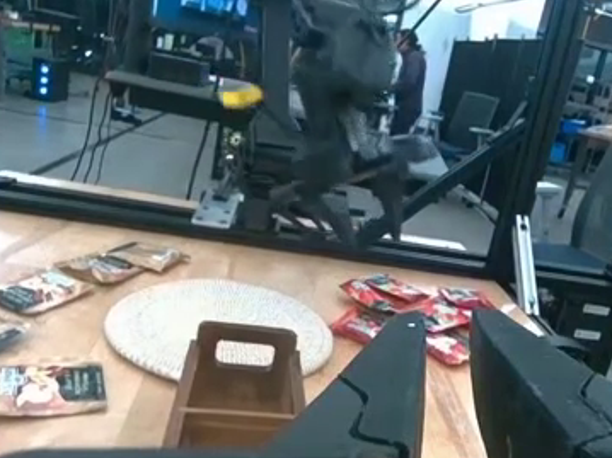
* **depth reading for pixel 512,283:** 0.762m
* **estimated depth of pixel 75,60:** 4.931m
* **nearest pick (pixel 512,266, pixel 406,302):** Pixel 406,302
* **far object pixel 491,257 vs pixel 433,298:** Pixel 491,257
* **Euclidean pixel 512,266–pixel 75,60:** 4.927m
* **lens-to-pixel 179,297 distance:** 0.571m
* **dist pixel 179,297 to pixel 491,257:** 0.451m
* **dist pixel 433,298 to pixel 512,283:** 0.162m
